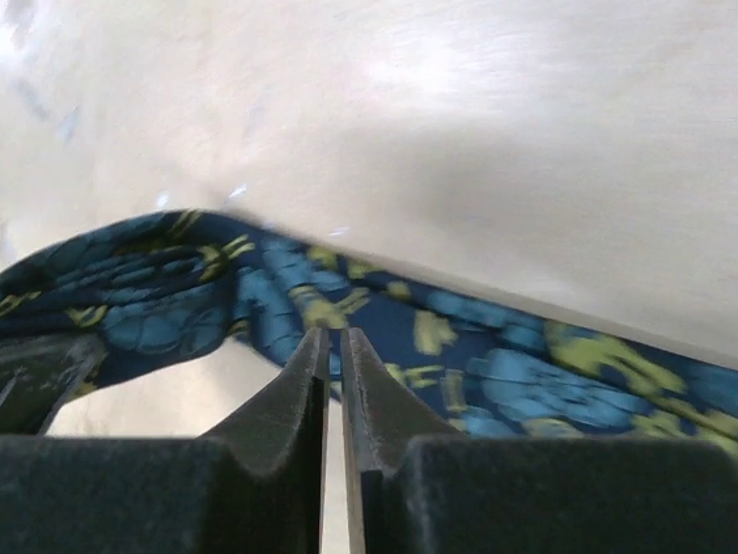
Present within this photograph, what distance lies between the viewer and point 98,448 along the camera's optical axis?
0.03 meters

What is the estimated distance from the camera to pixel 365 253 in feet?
0.70

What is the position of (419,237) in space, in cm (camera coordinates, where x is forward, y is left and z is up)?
(20.0, -1.7, 1.4)

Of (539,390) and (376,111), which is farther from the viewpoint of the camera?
(376,111)

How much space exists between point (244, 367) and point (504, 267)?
0.14 m

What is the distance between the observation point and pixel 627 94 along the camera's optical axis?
154 millimetres

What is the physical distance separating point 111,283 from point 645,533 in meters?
0.22

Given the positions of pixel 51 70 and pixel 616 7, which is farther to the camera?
pixel 51 70

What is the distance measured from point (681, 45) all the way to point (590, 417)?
0.10m

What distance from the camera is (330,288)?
0.21 m

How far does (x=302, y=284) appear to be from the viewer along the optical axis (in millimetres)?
222

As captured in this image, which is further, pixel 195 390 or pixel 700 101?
pixel 195 390

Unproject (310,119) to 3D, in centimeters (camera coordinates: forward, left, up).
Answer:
(21.3, 2.2, 5.9)

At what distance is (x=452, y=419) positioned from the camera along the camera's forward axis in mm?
190

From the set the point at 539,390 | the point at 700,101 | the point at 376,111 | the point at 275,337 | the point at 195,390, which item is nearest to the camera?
the point at 700,101

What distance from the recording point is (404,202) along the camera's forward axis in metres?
0.20

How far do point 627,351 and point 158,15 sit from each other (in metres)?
0.23

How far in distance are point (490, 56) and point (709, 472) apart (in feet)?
0.52

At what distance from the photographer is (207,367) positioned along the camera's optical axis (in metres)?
0.29

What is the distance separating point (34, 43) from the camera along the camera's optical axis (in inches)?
12.02

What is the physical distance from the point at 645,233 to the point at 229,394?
8.04 inches

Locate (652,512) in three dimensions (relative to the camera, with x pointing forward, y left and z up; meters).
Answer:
(0.033, -0.016, -0.013)

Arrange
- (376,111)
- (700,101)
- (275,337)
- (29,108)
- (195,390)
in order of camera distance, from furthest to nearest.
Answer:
(29,108) → (195,390) → (275,337) → (376,111) → (700,101)
